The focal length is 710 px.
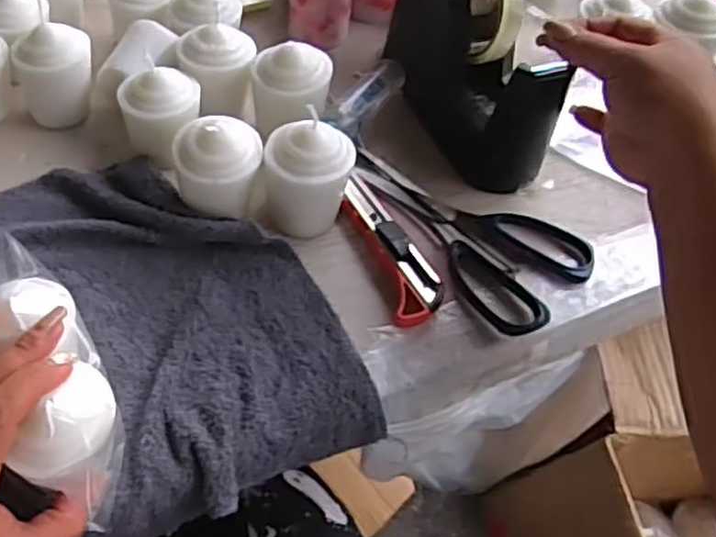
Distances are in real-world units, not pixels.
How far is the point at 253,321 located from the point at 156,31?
9.87 inches

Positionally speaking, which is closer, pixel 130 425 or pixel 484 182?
pixel 130 425

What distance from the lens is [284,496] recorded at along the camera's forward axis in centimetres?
55.6

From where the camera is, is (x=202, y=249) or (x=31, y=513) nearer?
(x=31, y=513)

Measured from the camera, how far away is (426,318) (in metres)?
0.44

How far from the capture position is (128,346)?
40.7 cm

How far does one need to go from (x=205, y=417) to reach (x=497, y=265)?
0.21 m

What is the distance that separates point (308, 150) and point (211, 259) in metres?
0.10

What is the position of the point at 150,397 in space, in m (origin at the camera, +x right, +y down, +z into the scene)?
(-0.117, 0.072, 0.387)

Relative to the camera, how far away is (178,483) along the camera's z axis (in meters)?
0.38

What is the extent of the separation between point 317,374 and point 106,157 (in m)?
0.24

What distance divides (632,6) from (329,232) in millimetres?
307

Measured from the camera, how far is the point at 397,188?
1.704 ft

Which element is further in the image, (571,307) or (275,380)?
(571,307)

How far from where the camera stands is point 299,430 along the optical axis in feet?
1.32

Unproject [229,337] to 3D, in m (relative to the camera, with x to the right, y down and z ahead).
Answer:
(-0.079, 0.041, 0.424)

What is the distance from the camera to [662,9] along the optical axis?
599 mm

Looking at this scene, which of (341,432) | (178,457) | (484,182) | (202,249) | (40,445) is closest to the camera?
(40,445)

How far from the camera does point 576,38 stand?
1.393ft

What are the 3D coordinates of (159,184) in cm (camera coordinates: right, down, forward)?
(-13.8, -5.8, 47.1)

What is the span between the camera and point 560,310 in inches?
18.86

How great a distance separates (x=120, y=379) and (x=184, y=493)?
0.07 meters

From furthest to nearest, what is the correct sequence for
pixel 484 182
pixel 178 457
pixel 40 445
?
pixel 484 182 → pixel 178 457 → pixel 40 445
